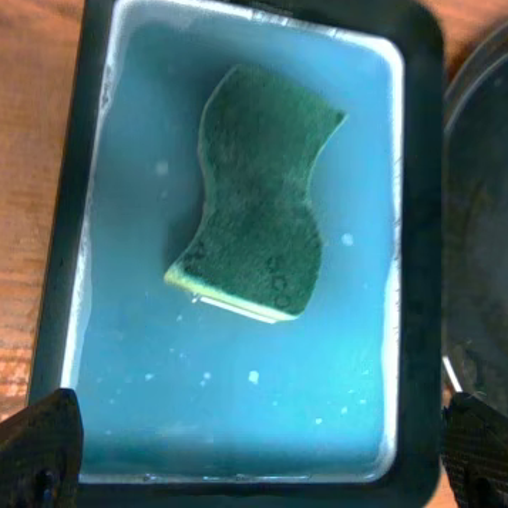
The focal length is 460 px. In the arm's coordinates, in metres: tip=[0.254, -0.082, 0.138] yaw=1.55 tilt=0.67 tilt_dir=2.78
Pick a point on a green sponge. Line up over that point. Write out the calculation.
Green sponge: at (248, 263)
Spot straight below the gripper: (187, 365)
Offset right in the picture ≈ 0.024 m
Offset up in the picture ≈ 0.050 m
Picture right, in the arm's axes = (cos(yaw), sin(yaw)) = (cos(1.55), sin(1.55)) = (0.021, 1.000)
Picture up, in the arm's axes = (-sin(yaw), cos(yaw)) = (-1.000, 0.021)
Move = offset right × picture right + offset up × picture up = 0.024 × (0.021, 1.000) + 0.050 × (-1.000, 0.021) = (-0.049, 0.025) m
Goal = tip + move = (0.254, -0.082) + (-0.049, 0.025) = (0.205, -0.057) m
Length of the move = √((-0.049)² + 0.025²) = 0.055 m
Lined up to begin with (within 0.02 m)? 0.055 ≥ 0.02, so no
